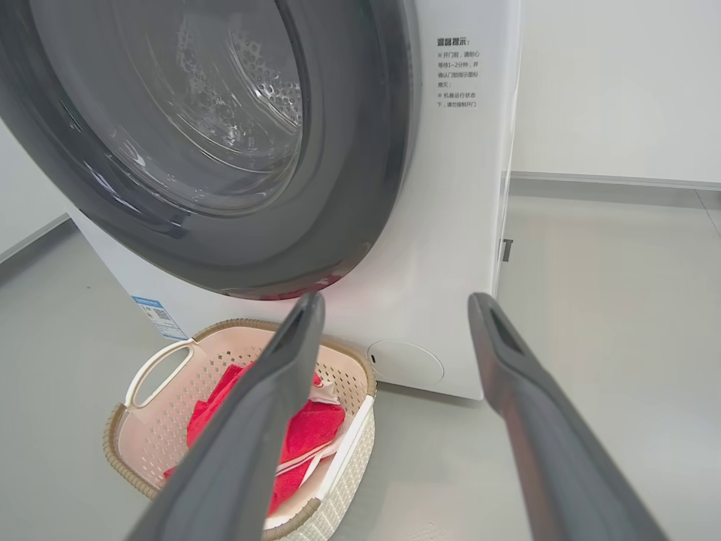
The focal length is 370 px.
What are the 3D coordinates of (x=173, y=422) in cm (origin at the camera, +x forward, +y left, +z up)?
(46.2, 23.0, -18.7)

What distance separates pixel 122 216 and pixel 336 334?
273 millimetres

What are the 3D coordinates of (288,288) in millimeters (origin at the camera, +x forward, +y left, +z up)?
(364, 70, -17)

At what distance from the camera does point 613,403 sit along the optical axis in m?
0.466

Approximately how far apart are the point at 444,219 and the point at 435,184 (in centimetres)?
3.3

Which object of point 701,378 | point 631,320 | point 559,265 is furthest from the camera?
point 559,265

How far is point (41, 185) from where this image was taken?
0.967m

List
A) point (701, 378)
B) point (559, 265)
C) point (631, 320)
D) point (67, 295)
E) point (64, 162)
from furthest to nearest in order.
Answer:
point (67, 295) → point (559, 265) → point (631, 320) → point (701, 378) → point (64, 162)

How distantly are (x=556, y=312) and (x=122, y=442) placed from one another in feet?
2.033

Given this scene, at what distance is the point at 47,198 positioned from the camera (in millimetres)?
982

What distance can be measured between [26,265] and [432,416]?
110.2cm

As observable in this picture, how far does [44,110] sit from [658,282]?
35.17 inches

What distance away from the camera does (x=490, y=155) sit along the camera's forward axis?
256 mm

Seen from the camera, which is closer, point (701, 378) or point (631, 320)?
point (701, 378)

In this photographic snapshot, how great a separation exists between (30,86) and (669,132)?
0.980 meters

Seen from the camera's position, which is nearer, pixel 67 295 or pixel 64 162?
pixel 64 162

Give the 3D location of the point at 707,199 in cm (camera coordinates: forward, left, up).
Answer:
(75.6, -76.7, 15.7)

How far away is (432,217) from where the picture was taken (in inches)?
12.08

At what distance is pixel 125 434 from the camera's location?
1.309 feet

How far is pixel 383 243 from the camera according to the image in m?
0.343

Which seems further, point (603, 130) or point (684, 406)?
point (603, 130)

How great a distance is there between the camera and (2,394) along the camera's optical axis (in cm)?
64.8

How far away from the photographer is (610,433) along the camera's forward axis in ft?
1.441
